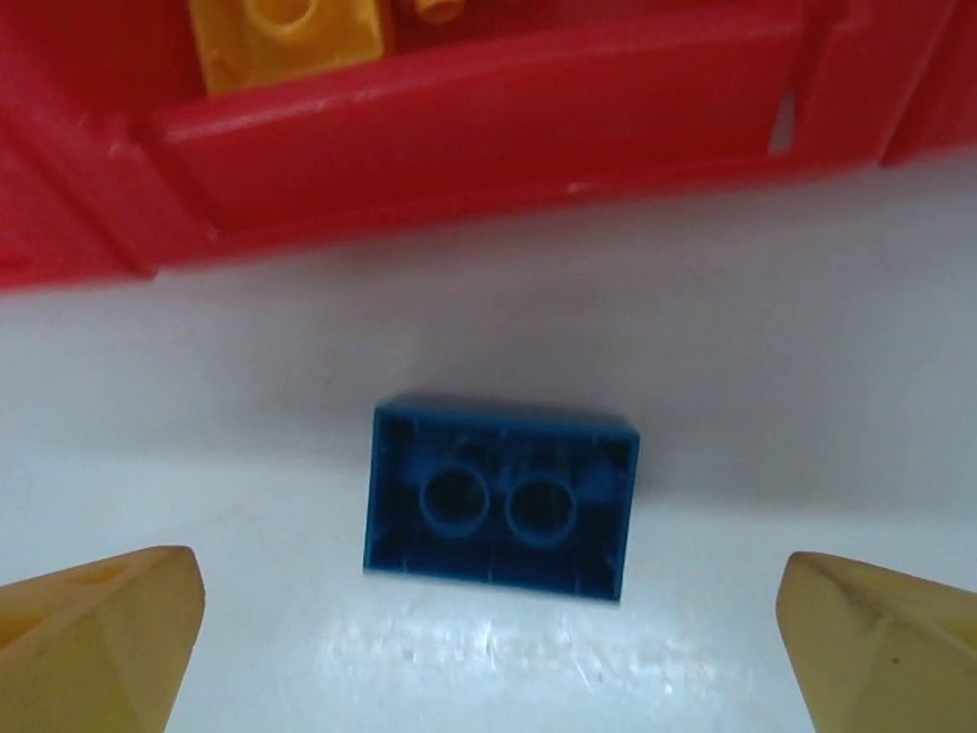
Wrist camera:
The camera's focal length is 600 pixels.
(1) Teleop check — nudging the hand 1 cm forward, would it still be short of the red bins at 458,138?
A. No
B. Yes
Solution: B
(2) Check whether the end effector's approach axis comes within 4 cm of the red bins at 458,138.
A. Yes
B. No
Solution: B
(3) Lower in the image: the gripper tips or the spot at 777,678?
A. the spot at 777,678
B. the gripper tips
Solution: A
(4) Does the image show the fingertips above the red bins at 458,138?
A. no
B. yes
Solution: A
